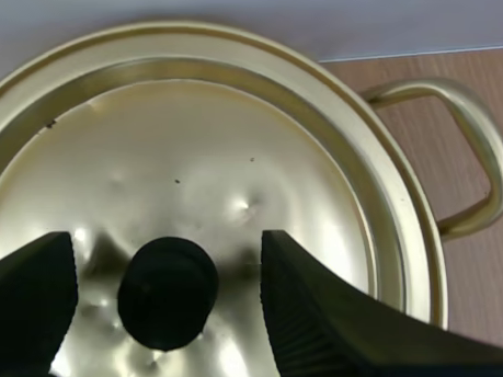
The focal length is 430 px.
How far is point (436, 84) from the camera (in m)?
0.129
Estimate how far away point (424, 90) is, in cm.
13.2
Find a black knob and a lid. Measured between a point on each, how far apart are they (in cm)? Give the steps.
Black knob: at (168, 295), depth ≈ 11.2 cm
Lid: at (185, 153), depth ≈ 14.2 cm
Difference in the image plane ≈ 3.7 cm
Depth difference = 14.2 − 11.2 = 3.0 cm
Distance = √(difference in the image plane² + depth difference²) = √(3.7² + 3.0²) = 4.8 cm
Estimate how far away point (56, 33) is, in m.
0.160
